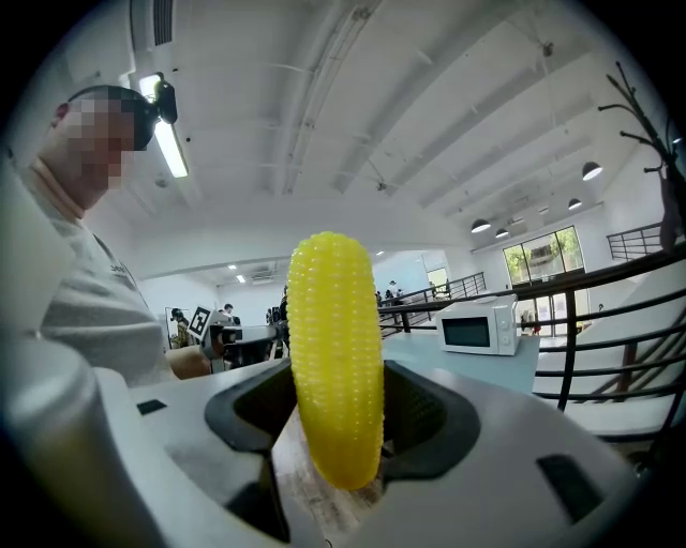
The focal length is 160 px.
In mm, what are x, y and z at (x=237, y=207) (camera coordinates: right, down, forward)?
(-1932, -1322, 2529)

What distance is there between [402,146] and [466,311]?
129.97 inches

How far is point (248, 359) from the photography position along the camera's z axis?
0.282 metres

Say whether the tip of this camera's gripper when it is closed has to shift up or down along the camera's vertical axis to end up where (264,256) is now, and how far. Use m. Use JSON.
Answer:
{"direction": "up", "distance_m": 0.450}

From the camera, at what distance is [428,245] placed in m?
4.597

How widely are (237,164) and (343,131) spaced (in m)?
1.715

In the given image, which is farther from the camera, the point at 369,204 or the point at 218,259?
the point at 369,204

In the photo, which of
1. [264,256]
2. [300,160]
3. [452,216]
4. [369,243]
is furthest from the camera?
[452,216]

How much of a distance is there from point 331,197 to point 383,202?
146.9 cm

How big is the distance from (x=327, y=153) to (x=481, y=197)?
504.0cm

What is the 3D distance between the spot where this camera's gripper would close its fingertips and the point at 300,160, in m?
2.802

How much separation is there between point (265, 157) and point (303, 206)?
3.847 ft

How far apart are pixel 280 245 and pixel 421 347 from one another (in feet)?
8.763

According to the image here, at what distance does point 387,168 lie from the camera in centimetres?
311.1

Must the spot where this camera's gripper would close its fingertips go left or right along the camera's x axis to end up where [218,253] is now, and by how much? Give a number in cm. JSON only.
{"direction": "left", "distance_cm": 210.7}

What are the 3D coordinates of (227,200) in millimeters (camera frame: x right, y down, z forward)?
(-2125, -1452, 2461)

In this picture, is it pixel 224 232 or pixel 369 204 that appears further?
pixel 369 204

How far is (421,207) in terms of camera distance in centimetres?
469.1

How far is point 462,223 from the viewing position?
567.5 centimetres

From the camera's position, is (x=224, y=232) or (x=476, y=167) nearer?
(x=224, y=232)

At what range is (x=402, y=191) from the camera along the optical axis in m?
3.964

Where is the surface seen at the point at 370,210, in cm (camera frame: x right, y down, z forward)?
(67.5, -168.9, 377.3)

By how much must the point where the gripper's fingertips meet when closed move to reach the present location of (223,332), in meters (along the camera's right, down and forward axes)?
(-0.230, 0.053, 0.165)

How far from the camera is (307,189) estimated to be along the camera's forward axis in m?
3.104

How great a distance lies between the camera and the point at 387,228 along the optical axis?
154.53 inches

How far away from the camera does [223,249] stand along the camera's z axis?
7.827 ft

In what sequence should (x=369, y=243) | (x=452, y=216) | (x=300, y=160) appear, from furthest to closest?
(x=452, y=216) → (x=369, y=243) → (x=300, y=160)
